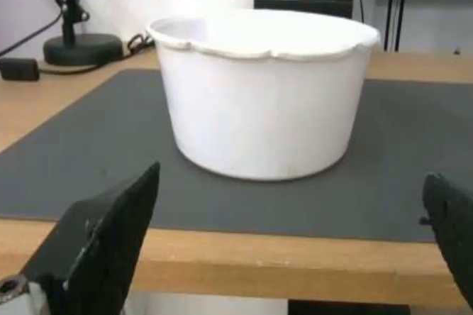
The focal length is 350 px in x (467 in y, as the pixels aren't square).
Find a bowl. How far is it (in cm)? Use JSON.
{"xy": [264, 99], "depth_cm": 28.6}
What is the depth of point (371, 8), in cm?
280.1
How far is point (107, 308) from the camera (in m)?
0.093
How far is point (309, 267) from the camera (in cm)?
25.2
